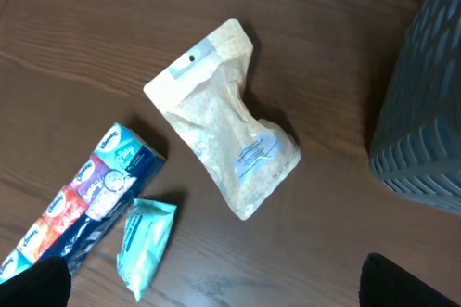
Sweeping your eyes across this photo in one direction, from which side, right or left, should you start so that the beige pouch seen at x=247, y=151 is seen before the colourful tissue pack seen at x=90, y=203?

right

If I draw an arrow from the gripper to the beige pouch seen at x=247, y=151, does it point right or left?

right

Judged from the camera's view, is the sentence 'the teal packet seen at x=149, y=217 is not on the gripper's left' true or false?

false

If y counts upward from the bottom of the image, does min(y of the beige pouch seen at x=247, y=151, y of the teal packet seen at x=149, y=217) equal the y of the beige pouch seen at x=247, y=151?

no

